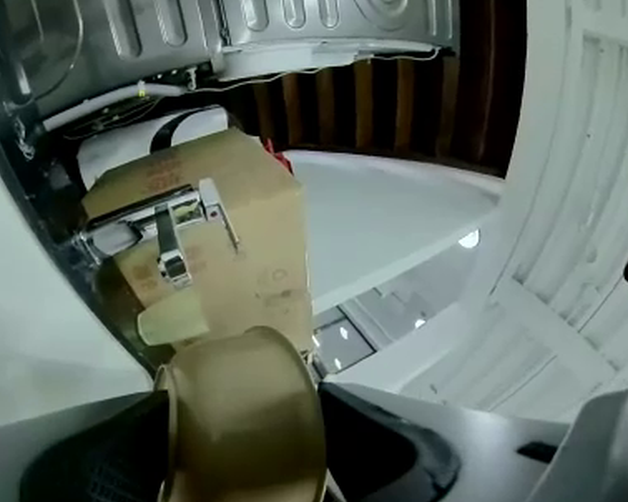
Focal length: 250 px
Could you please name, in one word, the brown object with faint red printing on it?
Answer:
Box
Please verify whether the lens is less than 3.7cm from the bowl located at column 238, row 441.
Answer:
no
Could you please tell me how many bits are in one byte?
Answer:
Eight bits
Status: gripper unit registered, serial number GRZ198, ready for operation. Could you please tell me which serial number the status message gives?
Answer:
GRZ198
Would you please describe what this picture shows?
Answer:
A wide-angle, tilted view shows a gripper around a shiny gold-coloured container, with a brown box, a white surface and stamped metal panels beyond it.
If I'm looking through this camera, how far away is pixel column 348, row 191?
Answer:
165.8cm
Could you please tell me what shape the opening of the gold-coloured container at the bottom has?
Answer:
Its opening is round.
